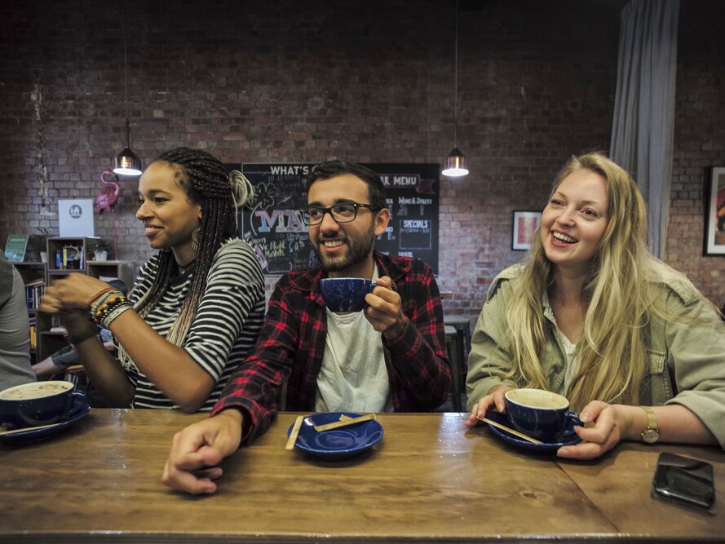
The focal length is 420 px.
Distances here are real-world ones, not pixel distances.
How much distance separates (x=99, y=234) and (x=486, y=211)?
4335 mm

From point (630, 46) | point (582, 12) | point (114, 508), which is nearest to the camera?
point (114, 508)

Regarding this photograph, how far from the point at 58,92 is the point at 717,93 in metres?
7.19

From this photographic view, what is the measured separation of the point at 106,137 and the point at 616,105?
514cm

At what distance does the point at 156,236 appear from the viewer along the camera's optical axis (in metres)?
1.41

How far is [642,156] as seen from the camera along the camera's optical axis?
3.19m

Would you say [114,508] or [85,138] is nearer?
[114,508]

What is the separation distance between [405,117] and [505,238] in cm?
175

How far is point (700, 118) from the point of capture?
14.7 ft

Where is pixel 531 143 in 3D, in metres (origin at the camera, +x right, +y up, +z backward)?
(1.88, 1.42, -4.60)

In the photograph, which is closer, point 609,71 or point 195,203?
point 195,203

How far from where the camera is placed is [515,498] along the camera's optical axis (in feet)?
2.27

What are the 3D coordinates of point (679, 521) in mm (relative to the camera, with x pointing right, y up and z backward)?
(482, -379, -624)

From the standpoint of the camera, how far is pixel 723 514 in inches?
25.3

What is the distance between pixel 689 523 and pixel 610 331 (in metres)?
0.63

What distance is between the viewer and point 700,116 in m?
4.49

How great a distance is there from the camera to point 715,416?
0.89 m

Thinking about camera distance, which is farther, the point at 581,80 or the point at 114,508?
the point at 581,80

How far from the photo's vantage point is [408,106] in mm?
4595

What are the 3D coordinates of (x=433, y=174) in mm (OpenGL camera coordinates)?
(790, 1078, -4606)

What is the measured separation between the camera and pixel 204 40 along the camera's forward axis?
14.9 feet

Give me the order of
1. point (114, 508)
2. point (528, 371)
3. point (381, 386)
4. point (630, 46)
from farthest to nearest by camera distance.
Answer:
point (630, 46) → point (381, 386) → point (528, 371) → point (114, 508)

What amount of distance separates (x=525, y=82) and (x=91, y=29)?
4.76m
